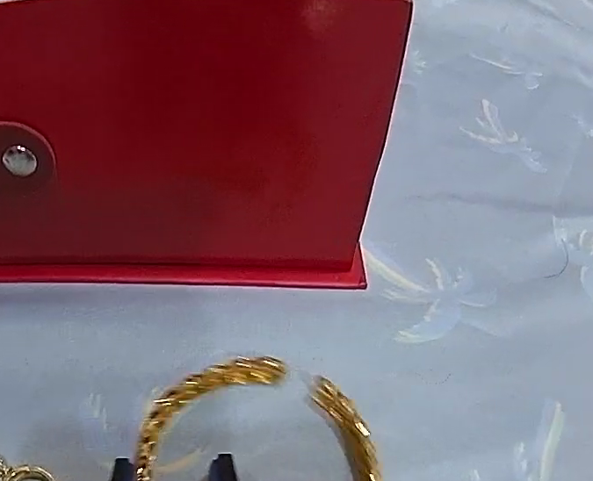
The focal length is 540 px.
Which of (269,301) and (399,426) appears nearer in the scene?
(399,426)

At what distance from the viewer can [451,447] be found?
13.6 cm

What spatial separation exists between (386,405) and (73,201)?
0.341ft

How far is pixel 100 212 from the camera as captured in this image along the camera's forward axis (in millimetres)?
149

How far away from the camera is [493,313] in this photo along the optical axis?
0.565 feet

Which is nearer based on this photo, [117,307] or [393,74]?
[393,74]

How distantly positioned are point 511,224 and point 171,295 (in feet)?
0.443

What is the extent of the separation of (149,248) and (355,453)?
85 millimetres

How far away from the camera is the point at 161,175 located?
14.2 centimetres

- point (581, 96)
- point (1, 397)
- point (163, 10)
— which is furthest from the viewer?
point (581, 96)

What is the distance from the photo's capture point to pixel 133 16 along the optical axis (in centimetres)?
10.8

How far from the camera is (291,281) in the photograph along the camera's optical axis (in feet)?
0.556

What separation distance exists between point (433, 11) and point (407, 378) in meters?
0.287

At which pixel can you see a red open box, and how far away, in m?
[83,139], 0.130 m

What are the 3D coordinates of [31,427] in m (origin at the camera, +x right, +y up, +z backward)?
(-0.069, -0.048, -0.124)

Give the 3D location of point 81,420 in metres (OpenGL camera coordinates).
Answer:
(-0.055, -0.046, -0.128)

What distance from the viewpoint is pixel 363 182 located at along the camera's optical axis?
15.0cm

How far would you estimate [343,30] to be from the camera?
0.380 ft

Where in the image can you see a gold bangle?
(358, 455)
